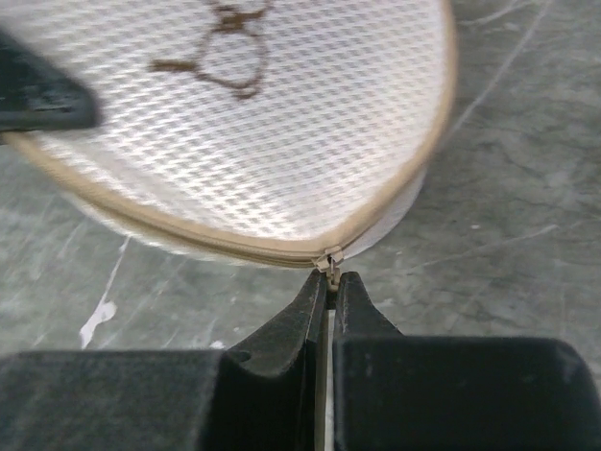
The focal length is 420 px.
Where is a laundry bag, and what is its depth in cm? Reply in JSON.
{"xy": [252, 158], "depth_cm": 13.7}
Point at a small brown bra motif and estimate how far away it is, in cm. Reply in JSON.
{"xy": [231, 24], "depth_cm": 14.3}
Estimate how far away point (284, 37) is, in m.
0.146
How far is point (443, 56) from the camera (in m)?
0.155
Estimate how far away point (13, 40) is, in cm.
12.6
